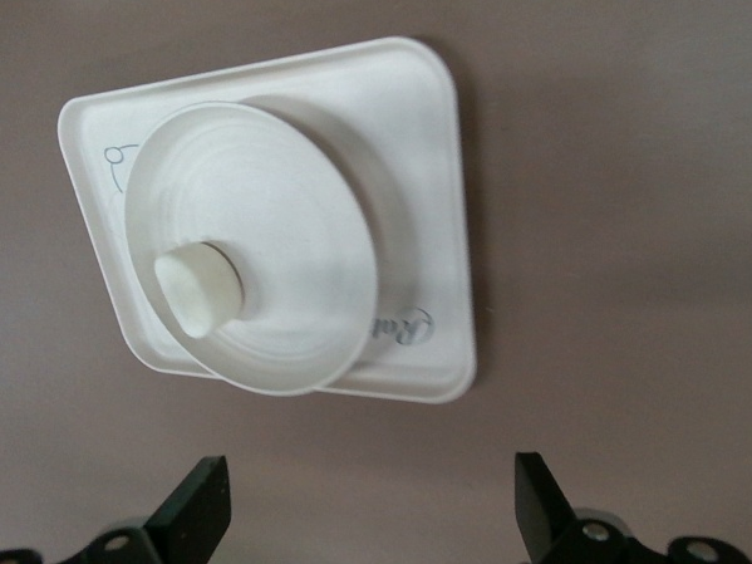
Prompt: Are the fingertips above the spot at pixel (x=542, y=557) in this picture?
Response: Yes.

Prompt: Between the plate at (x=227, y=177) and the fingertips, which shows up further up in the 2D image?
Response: In the 2D image, the plate at (x=227, y=177) appears further up.

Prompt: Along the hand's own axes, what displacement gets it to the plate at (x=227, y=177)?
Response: The hand-frame displacement from the fingertips to the plate is 10.6 centimetres left, 11.3 centimetres up and 17.7 centimetres forward.

